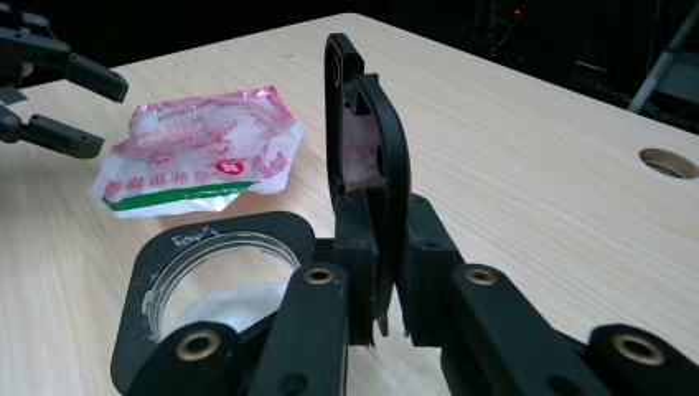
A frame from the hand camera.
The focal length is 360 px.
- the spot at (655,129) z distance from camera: 39.5 centimeters
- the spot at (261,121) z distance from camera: 28.9 centimeters
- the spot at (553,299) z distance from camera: 23.0 centimeters
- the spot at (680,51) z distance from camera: 124.3 centimeters
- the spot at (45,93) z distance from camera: 41.0 centimeters
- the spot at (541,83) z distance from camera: 47.3 centimeters
